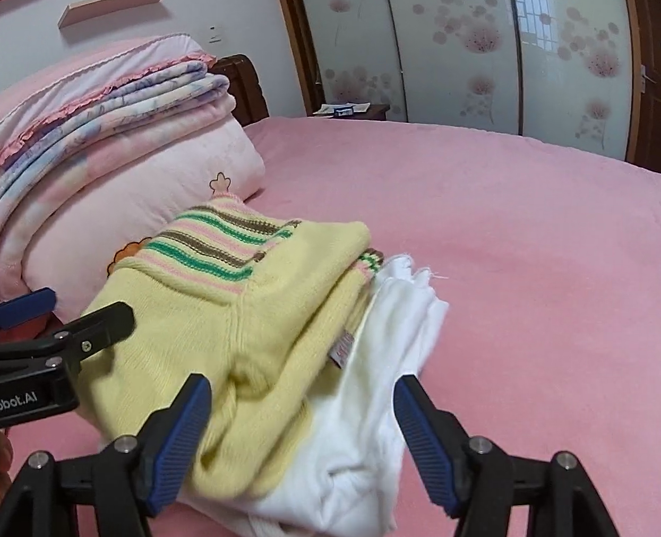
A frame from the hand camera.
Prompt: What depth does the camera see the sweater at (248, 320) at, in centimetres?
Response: 14.8 cm.

